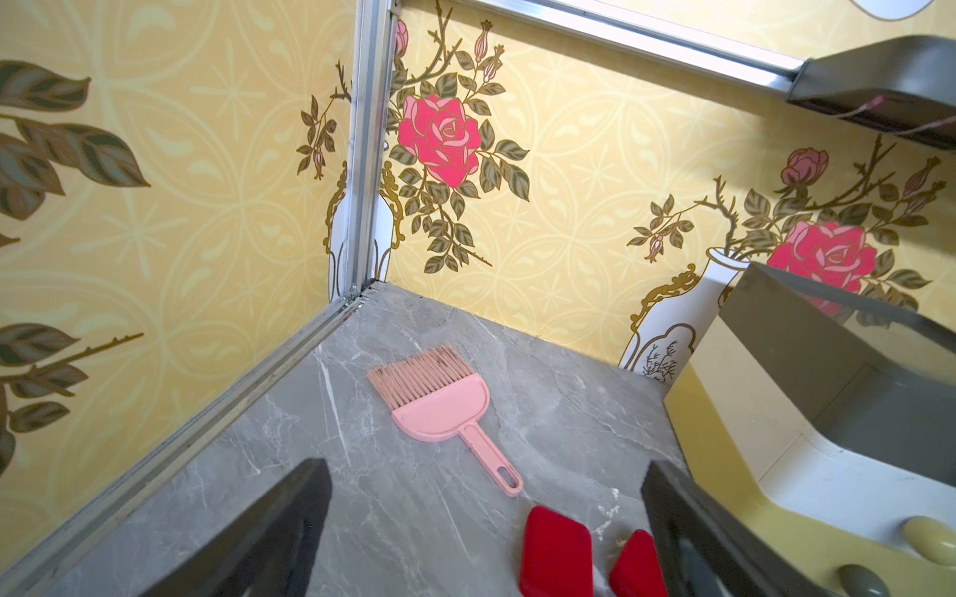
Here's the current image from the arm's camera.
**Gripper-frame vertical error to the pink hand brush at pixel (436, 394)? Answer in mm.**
Go 183mm down.

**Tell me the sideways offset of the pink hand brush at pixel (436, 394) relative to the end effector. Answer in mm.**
Something like 50mm left.

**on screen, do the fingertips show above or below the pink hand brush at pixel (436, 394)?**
In the frame, the fingertips are below the pink hand brush at pixel (436, 394).

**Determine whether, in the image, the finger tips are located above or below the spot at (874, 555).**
The finger tips appear above the spot at (874, 555) in the image.

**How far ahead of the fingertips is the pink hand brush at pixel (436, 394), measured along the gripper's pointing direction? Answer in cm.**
Approx. 22.6cm.

